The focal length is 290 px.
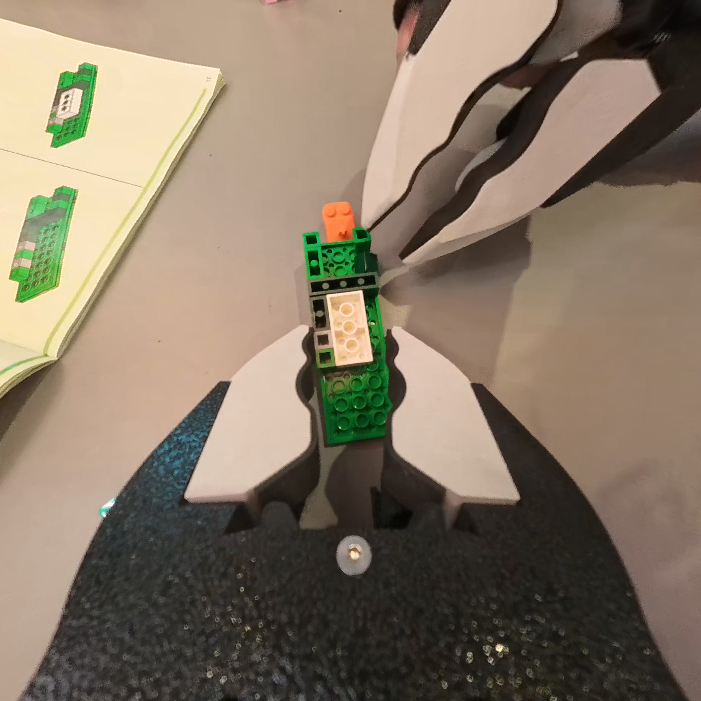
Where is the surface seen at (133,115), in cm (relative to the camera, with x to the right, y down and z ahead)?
(-13.4, -14.6, 18.2)

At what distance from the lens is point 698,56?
88 mm

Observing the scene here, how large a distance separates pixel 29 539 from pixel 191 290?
0.404 feet

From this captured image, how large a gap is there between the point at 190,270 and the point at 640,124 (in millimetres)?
193

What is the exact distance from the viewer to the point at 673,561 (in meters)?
0.124

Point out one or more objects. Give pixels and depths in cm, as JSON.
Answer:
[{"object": "grey table", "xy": [246, 133], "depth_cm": 18.4}, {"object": "green lego assembly", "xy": [351, 383], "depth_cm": 13.2}]

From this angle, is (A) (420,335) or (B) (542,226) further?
(B) (542,226)

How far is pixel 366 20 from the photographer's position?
218 mm

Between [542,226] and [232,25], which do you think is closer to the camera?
[542,226]

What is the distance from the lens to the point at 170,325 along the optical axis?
147 mm

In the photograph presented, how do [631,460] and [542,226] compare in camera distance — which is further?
[542,226]

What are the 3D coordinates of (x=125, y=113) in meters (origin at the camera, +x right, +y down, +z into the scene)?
(-0.140, -0.147, 0.182)

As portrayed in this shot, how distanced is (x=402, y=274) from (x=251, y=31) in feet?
0.713

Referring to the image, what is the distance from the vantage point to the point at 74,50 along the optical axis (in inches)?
7.72

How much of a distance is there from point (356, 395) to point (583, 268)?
0.483 ft

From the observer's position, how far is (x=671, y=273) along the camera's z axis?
0.540ft

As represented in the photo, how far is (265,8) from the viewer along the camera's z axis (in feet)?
0.715

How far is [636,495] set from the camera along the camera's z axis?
0.132 metres
